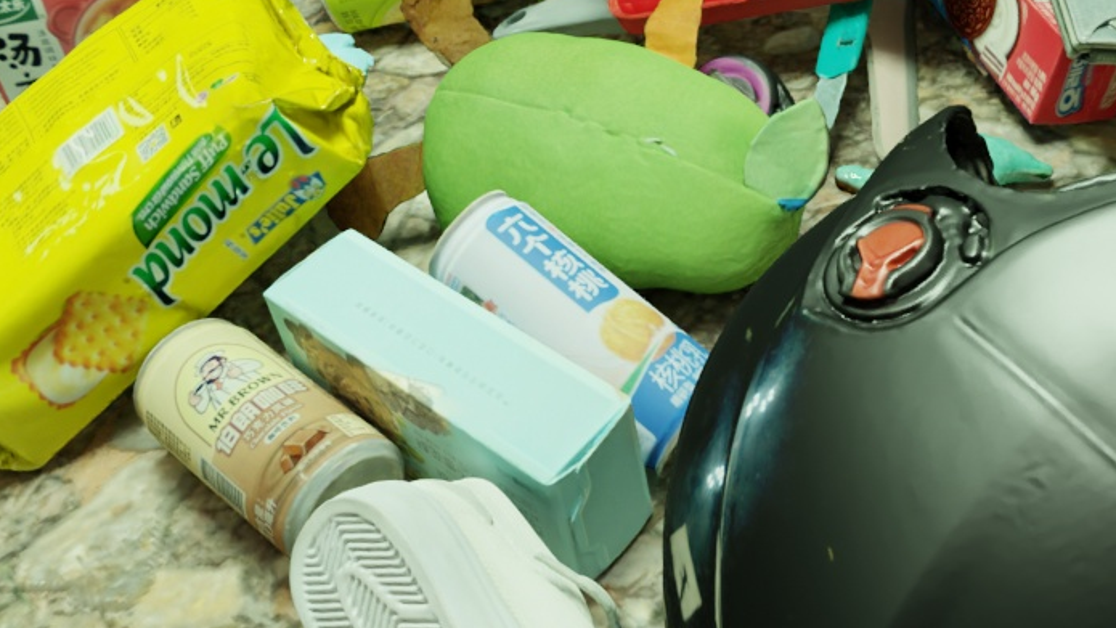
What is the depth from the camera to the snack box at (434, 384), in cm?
61.2
